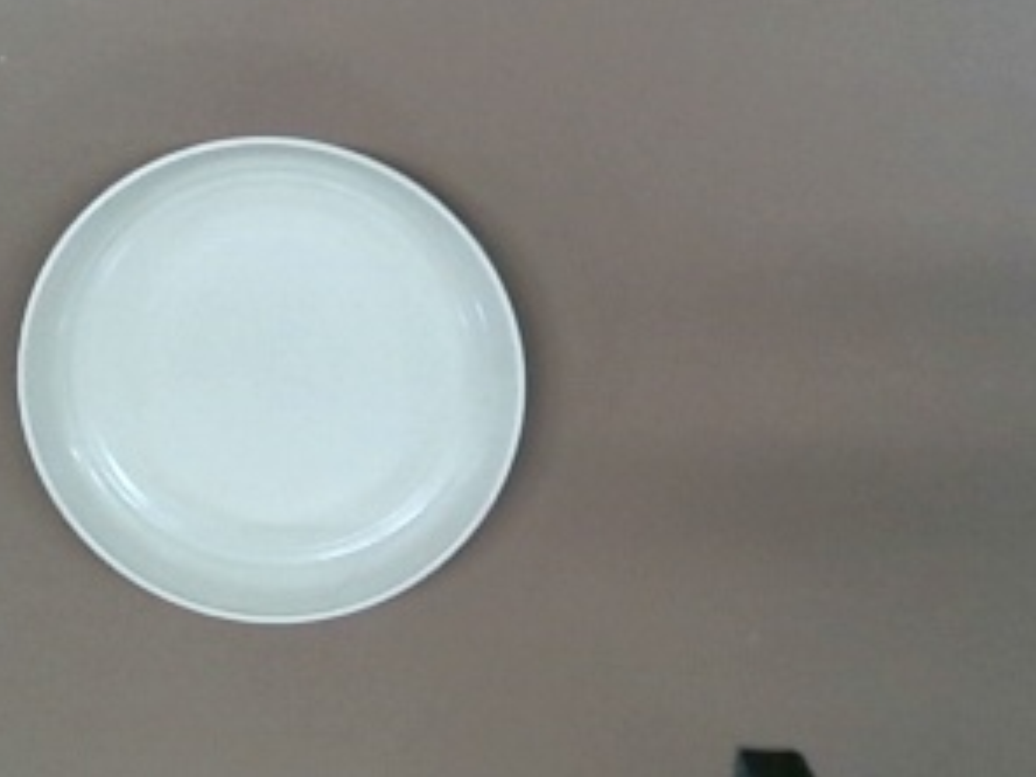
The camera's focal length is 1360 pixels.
How much is the width of the plate at [267, 365] in millimetres? Roughly is fine. Answer in JSON. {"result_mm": 199}
